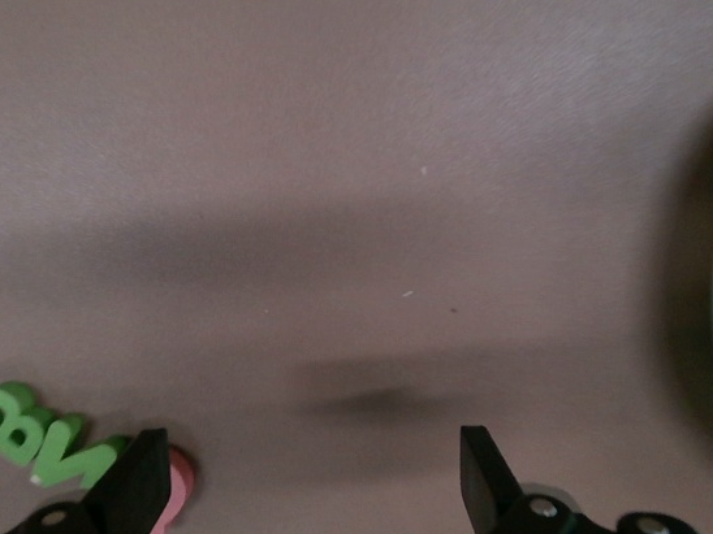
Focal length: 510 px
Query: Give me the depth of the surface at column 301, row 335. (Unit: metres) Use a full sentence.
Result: The surface at column 301, row 335 sits 0.192 metres from the camera.
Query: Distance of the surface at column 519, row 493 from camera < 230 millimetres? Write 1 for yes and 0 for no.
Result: 1
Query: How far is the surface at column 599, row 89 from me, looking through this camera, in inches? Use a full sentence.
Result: The surface at column 599, row 89 lies at roughly 6.6 inches from the camera.
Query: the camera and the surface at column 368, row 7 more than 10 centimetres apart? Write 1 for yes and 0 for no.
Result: 1
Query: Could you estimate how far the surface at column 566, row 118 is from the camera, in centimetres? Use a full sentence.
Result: The distance from the camera to the surface at column 566, row 118 is 17.1 centimetres.
